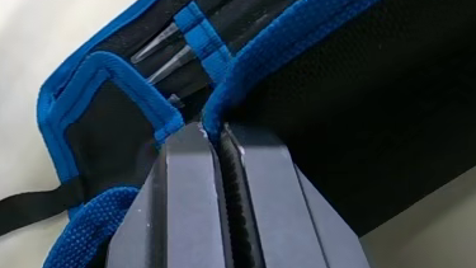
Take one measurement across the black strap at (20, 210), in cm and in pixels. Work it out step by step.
Real size ≈ 1.6 cm
Edges: (14, 194), (26, 225)
Size in pixels = √((26 − 14)² + (225 − 194)²) = 33 px
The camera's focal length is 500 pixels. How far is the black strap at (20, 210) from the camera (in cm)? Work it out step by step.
Depth = focal length × real size / size in pixels = 500 × 1.6 / 33 = 24.2 cm
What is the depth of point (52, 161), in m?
0.23
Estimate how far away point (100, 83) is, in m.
0.21
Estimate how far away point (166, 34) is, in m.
0.20
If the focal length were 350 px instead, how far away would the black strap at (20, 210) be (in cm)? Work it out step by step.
Depth = focal length × real size / size in pixels = 350 × 1.6 / 33 = 17.0 cm
